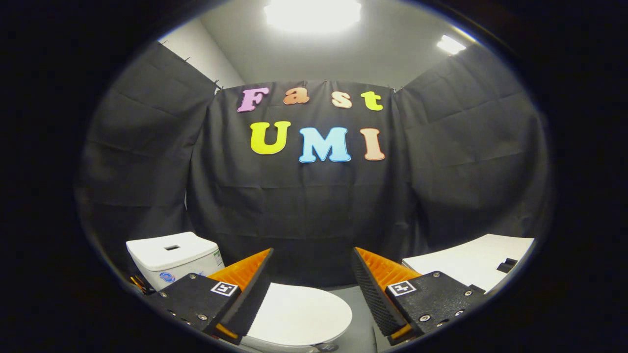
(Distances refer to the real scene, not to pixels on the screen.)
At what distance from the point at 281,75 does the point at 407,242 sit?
2.770 m

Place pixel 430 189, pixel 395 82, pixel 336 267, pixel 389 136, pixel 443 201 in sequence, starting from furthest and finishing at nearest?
pixel 395 82
pixel 389 136
pixel 336 267
pixel 430 189
pixel 443 201

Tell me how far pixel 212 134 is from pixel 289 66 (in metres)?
1.666

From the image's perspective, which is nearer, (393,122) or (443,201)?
(443,201)

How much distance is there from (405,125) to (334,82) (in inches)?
30.55

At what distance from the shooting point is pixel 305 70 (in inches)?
68.70

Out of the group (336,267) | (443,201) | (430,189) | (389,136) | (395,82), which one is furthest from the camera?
(395,82)

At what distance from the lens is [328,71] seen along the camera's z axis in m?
1.714

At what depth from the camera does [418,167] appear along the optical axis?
3.033ft

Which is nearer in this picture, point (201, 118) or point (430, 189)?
point (430, 189)

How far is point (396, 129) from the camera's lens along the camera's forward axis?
1.088 meters

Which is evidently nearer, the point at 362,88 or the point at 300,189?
the point at 300,189

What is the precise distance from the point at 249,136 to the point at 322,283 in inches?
52.34

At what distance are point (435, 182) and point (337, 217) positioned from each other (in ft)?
2.187

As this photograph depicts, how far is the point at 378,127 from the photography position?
3.685 ft

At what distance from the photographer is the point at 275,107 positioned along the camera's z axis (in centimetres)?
111.4

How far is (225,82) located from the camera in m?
1.449

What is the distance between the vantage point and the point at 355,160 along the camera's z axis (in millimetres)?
1067

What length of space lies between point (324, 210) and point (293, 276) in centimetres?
58.4

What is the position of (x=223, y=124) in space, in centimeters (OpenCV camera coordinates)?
(-76.1, -53.0, 103.7)

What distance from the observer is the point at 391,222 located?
1015 millimetres

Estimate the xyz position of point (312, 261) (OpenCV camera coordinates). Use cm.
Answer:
(-4.6, 59.4, 94.0)

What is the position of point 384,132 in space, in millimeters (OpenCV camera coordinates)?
(506, -450, 1114)
